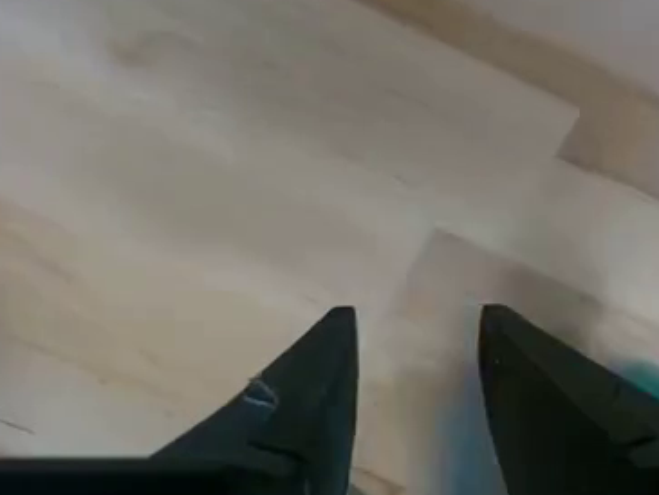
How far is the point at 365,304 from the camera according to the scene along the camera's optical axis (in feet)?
0.567

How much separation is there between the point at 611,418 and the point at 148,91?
0.441 feet

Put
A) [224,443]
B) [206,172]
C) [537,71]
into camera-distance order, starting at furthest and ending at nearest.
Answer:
[206,172] → [537,71] → [224,443]

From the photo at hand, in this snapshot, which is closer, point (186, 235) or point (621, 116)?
point (621, 116)

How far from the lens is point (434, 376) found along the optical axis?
180 millimetres

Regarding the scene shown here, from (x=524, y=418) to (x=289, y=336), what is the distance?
10.6 centimetres

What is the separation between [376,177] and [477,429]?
0.293ft

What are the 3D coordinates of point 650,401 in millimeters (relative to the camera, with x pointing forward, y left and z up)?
(68, -39, -19)

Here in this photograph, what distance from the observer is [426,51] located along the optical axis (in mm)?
143

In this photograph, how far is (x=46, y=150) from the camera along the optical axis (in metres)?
0.165

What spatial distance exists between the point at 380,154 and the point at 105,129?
0.241ft

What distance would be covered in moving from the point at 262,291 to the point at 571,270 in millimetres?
89

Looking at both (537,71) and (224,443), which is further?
(537,71)

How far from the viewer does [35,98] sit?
160mm

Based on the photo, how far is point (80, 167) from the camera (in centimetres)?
16.6

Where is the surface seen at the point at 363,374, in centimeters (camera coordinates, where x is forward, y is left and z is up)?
(18.3, -1.1, -3.9)

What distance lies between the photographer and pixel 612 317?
0.165 metres

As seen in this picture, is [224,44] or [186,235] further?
[186,235]

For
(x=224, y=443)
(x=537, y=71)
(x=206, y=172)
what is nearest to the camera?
(x=224, y=443)

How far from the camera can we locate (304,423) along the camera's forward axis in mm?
65

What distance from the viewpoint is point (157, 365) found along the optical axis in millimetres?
190

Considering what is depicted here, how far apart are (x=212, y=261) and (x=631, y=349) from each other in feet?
0.414

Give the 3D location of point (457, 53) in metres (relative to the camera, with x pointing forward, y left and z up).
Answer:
(0.142, -0.032, 0.048)
